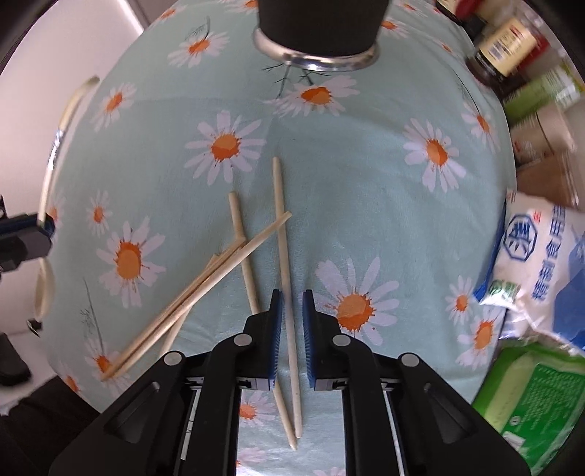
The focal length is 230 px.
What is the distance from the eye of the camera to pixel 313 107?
136 millimetres

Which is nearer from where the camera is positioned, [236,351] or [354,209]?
[236,351]

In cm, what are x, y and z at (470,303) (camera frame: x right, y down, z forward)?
(14.2, 4.8, 13.0)

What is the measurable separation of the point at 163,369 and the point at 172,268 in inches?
3.25

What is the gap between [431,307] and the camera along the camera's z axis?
13.0 centimetres

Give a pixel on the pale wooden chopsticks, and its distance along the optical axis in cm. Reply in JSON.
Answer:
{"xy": [190, 286], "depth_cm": 12.4}

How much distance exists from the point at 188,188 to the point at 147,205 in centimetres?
3.3

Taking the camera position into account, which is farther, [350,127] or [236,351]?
[350,127]

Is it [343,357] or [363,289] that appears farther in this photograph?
[363,289]

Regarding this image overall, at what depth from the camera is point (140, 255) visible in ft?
0.423

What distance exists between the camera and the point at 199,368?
0.219 ft

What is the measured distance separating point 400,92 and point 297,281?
17.1 centimetres

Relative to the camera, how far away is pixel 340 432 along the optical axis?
0.123 metres

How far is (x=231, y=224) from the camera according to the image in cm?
13.1

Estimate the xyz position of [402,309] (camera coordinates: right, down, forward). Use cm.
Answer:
(7.4, 4.3, 12.9)

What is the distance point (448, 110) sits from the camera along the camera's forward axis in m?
0.139

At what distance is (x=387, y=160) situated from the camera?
0.135 meters

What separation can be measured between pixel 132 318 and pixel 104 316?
0.035 meters
